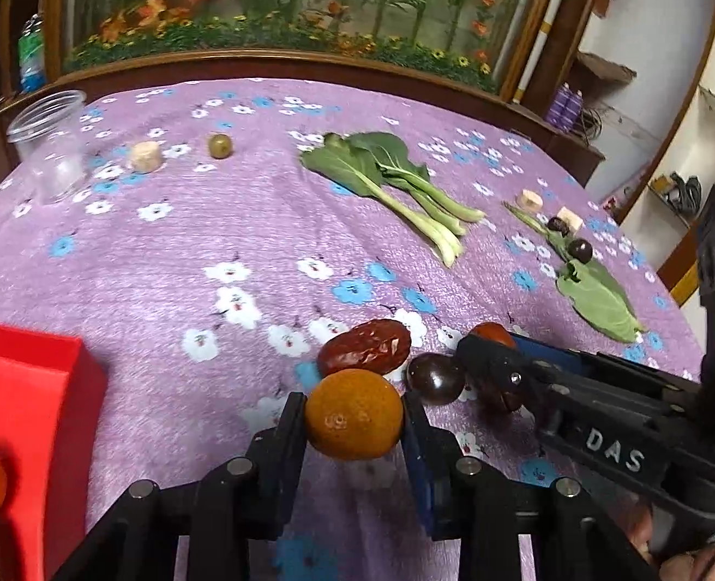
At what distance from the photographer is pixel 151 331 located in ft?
0.483

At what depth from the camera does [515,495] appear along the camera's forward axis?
2.47 inches

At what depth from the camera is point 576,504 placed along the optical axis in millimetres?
53

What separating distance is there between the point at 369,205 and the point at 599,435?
0.225m

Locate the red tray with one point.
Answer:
(1,378)

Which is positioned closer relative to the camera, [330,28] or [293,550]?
[293,550]

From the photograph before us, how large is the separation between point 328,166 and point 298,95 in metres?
0.267

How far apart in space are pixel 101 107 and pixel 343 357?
52.7 cm

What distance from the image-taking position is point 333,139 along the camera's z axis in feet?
0.948

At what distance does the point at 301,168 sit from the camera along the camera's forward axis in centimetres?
28.2

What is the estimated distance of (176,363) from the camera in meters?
0.140

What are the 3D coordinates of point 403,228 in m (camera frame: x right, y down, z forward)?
(0.034, -0.046, 0.241)

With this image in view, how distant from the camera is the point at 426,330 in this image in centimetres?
18.4

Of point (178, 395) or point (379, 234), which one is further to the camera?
point (379, 234)

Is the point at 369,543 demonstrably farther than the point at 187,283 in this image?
No

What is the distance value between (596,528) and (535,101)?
170.8cm

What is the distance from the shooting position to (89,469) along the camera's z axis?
91mm

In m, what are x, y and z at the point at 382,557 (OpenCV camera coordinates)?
(0.010, 0.105, 0.101)
